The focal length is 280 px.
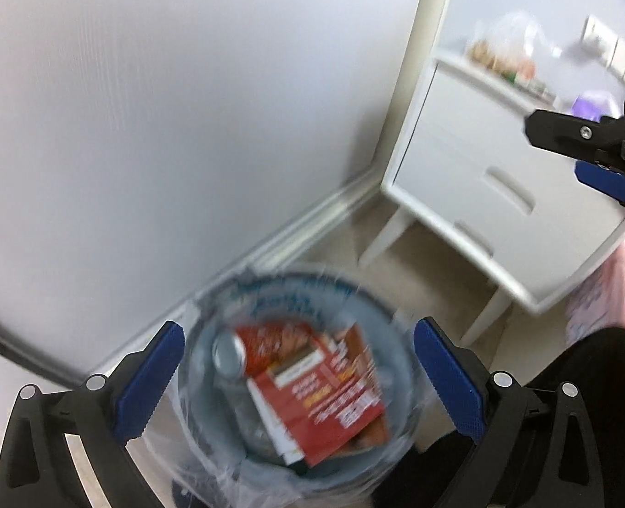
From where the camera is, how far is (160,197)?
299 mm

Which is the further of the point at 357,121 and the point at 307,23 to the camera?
the point at 357,121

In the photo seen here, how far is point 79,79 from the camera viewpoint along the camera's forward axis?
13.4 cm

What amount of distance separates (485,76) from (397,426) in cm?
43.9

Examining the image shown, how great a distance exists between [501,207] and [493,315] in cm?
30.1

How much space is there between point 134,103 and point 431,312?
0.734 m

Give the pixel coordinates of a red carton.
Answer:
(324, 399)

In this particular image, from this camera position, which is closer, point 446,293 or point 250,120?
point 250,120

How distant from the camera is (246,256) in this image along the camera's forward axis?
1.843ft

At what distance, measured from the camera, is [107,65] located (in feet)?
0.483

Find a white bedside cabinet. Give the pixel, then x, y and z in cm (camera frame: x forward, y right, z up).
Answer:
[485,165], at (35.0, 25.8, 12.7)

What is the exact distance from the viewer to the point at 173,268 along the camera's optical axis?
404 millimetres

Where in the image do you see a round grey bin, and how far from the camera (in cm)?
(374, 312), 32.6 cm

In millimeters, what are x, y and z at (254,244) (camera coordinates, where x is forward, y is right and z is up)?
(560, -116, 19)

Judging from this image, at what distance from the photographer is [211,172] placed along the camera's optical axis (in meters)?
0.345

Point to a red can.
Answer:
[255,344]

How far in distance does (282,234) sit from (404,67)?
0.532 m

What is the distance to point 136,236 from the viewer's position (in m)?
0.302

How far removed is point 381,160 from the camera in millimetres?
813

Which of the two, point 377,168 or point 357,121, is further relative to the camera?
point 377,168

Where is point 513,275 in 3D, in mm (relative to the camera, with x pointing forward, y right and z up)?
(405, 351, -40)
